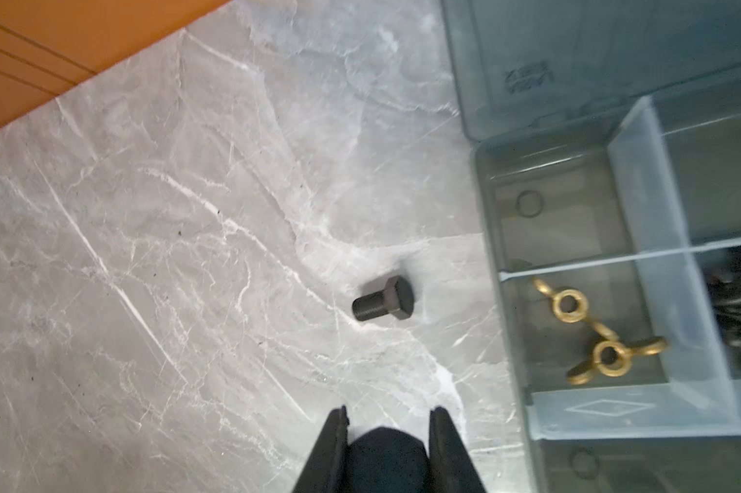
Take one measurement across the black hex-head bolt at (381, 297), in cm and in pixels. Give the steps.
Real size ≈ 4.1 cm
Opposite edges: (355, 299), (413, 296)
Size in pixels = √((413 − 355)² + (299 − 296)²) = 58 px
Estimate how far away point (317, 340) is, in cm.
24.9
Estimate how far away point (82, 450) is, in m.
0.33
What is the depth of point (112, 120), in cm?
35.7
